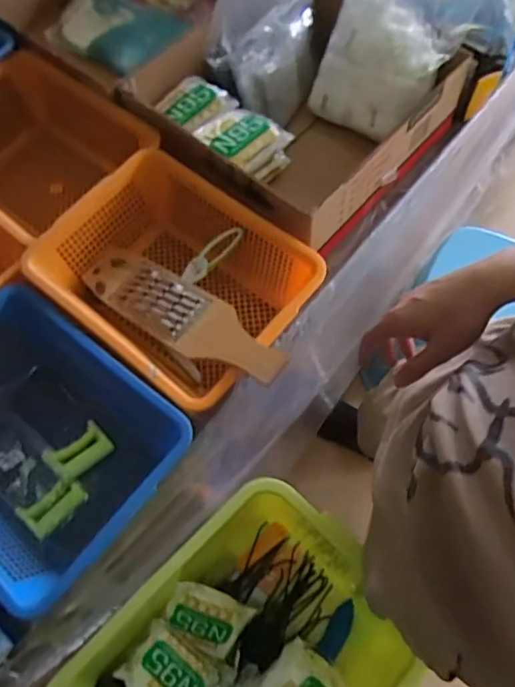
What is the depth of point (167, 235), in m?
0.750
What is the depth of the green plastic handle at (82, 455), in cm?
76.1
